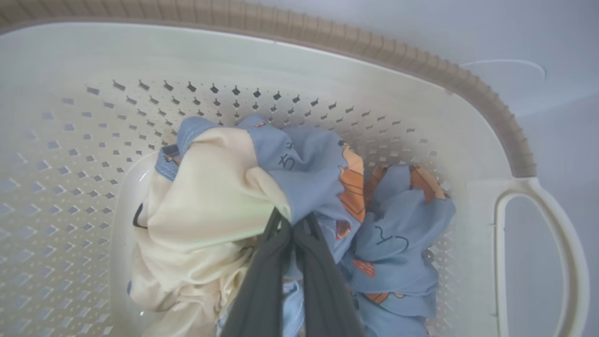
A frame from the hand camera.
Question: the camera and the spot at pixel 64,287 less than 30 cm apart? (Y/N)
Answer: Y.

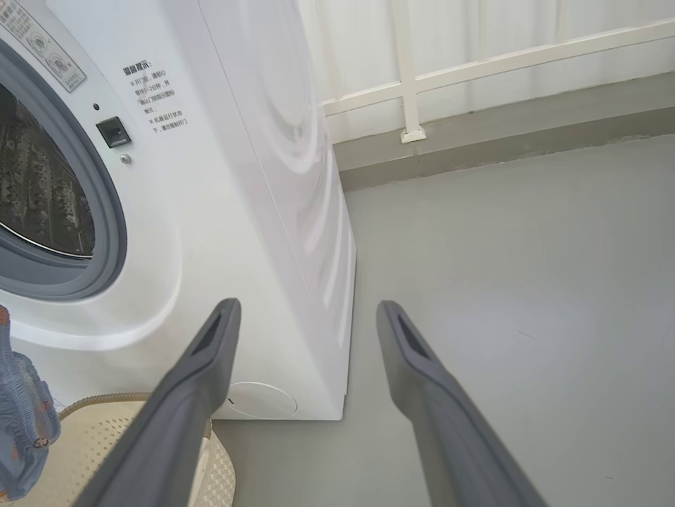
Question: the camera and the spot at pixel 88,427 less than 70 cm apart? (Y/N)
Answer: Y.

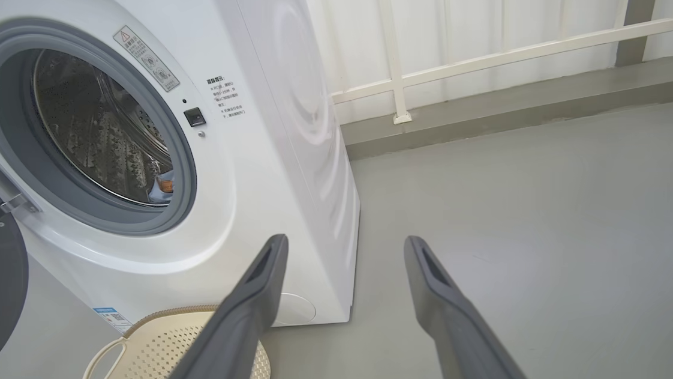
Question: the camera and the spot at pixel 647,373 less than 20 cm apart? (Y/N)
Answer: N.

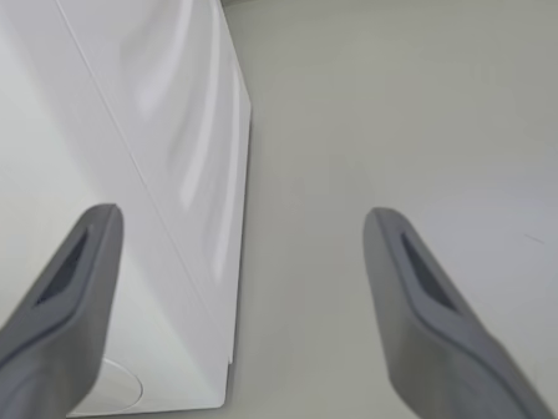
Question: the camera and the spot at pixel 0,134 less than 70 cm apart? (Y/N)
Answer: Y.

